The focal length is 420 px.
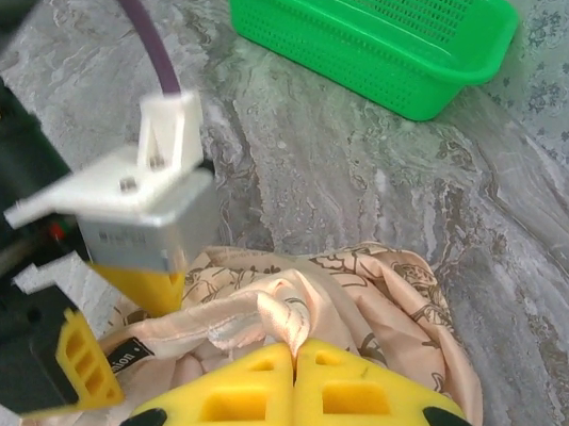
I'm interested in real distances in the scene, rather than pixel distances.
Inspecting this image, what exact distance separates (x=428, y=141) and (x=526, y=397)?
293 millimetres

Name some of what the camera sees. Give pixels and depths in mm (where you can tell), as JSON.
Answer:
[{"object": "basket", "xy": [372, 18], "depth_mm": 645}, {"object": "t-shirt", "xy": [298, 307]}, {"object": "black label", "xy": [126, 355], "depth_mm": 211}]

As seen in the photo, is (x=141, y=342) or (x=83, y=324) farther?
(x=141, y=342)

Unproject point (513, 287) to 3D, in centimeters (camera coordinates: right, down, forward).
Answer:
(21.9, 7.1, 39.4)

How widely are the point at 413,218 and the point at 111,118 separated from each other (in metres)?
0.331

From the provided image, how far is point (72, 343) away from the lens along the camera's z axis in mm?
178

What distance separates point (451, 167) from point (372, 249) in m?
0.216

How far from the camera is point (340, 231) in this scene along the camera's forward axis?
15.69 inches

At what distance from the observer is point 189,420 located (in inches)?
2.46

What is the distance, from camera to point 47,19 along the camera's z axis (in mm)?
514

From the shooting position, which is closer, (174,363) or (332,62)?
(174,363)

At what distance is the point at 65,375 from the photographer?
0.170m

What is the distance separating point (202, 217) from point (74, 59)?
1.376 feet

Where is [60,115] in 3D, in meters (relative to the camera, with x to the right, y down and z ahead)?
(-0.229, -0.100, 0.423)

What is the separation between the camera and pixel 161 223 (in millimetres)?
148

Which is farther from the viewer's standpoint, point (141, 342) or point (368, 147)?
point (368, 147)

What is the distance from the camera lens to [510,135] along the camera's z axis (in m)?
0.541

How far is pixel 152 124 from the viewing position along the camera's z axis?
168 mm
